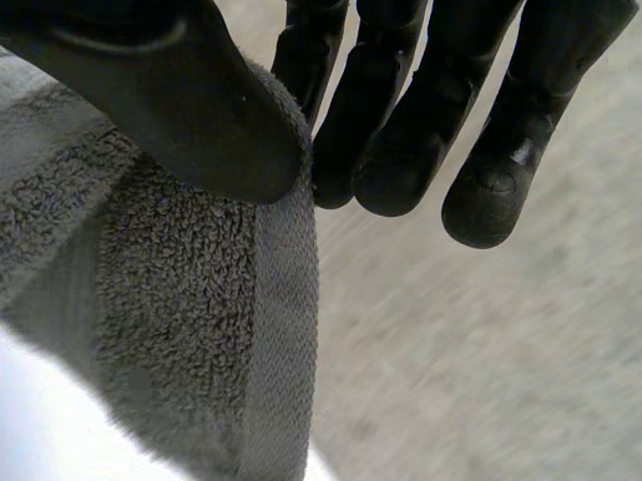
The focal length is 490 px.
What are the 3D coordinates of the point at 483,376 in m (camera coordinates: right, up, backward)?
(0.198, -0.166, -0.593)

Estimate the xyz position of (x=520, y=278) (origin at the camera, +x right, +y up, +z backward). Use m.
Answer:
(0.244, -0.047, -0.598)

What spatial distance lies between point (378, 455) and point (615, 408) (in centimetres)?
28.3

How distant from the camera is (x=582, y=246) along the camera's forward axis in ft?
1.894

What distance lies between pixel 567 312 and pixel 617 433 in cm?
13.9

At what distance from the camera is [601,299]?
1.837 ft

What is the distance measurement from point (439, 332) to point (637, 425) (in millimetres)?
234

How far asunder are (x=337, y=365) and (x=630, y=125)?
470 millimetres

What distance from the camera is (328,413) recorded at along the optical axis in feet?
2.157

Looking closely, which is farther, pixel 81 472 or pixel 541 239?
pixel 541 239

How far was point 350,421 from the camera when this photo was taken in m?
0.644

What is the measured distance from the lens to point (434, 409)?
1.994 ft

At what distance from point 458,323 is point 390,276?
106 mm

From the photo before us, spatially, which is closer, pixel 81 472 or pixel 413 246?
pixel 81 472

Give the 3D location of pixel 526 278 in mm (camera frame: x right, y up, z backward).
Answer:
(251, -46, -594)

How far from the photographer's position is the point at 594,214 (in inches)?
22.75

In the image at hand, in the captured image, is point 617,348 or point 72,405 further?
point 617,348

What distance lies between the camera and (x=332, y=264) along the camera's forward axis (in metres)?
0.692

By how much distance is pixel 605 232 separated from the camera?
1.870ft

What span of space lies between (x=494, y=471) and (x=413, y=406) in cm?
11.7

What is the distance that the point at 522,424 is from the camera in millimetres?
568
